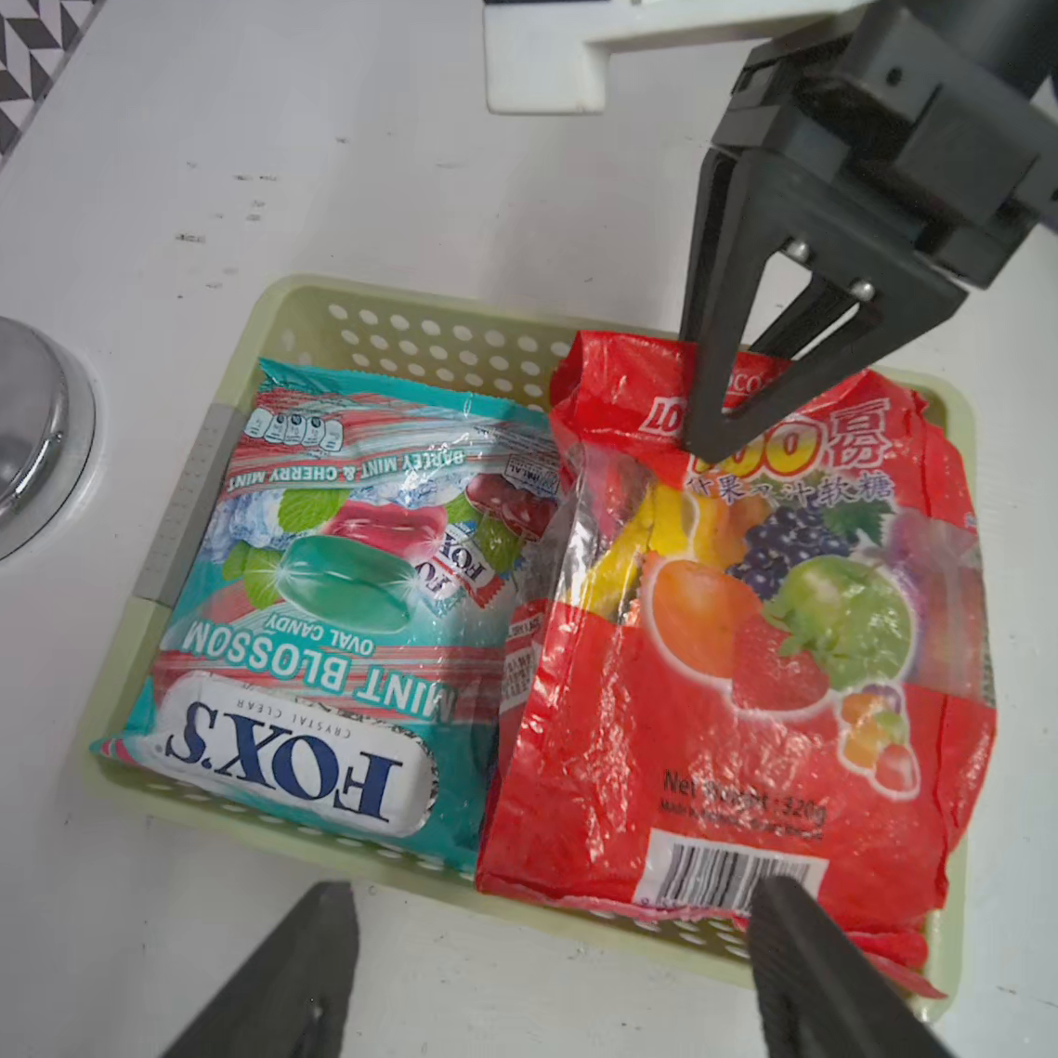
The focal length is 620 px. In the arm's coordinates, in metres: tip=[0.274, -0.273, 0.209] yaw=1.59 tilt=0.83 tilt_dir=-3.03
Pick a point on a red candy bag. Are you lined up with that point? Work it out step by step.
Red candy bag: pixel (751, 726)
Where the gripper would land if lowered vertically: (550, 846)
Gap right in the picture ~ 0.056 m
Gap up in the picture ~ 0.029 m
Picture right, in the arm's axes = (cos(yaw), sin(yaw)) = (cos(1.59), sin(1.59)) = (-0.019, 1.000)
Picture up, in the arm's axes = (-sin(yaw), cos(yaw)) = (-1.000, -0.019)
Move = gap right * picture right + gap up * picture up = 0.056 * (-0.019, 1.000) + 0.029 * (-1.000, -0.019) = (-0.030, 0.055) m
New position = tip + move = (0.274, -0.273) + (-0.030, 0.055) = (0.244, -0.218) m
Distance to move = sqrt((-0.030)**2 + 0.055**2) = 0.063 m
Lined up (within 0.02 m)? 0.063 >= 0.02, so no
